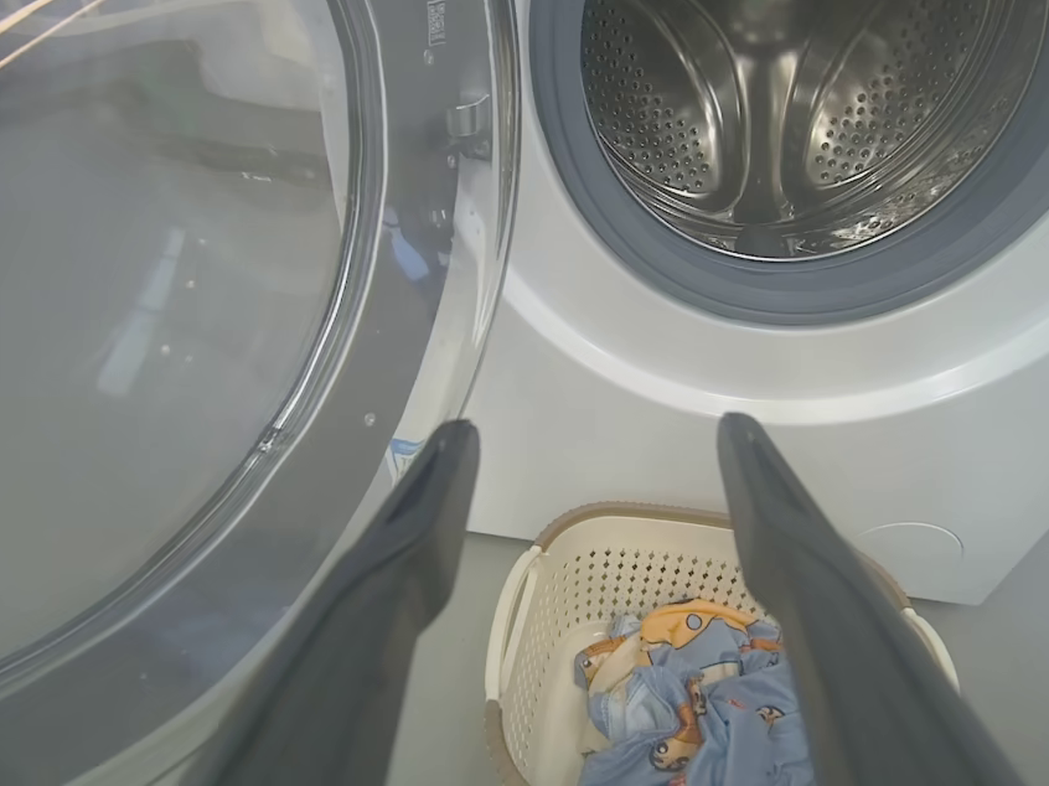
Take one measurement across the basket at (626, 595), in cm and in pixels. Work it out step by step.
Real size ≈ 22.0 cm
Edges: (484, 725), (715, 515)
Size in the image = √((715 - 484)² + (725 - 515)²) = 312 px
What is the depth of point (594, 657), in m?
0.482
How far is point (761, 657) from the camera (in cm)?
45.8
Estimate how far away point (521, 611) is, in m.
0.408
